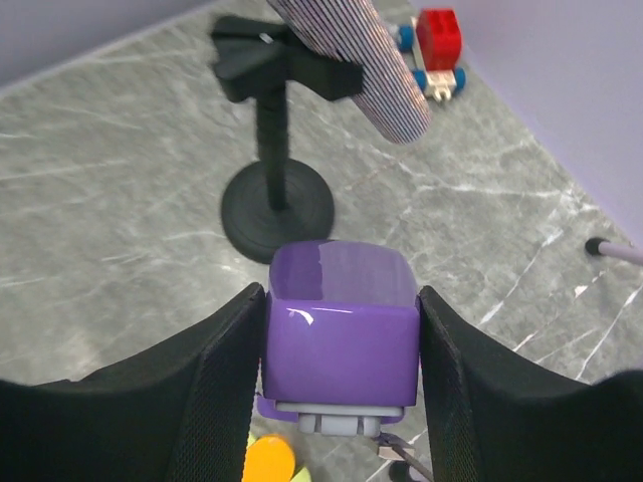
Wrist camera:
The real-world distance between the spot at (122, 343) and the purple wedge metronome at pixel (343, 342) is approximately 33 centimeters.
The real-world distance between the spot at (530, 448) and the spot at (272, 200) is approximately 36 centimeters.
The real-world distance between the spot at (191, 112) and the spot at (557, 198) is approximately 41 centimeters.
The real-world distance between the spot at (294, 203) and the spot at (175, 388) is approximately 35 centimeters.
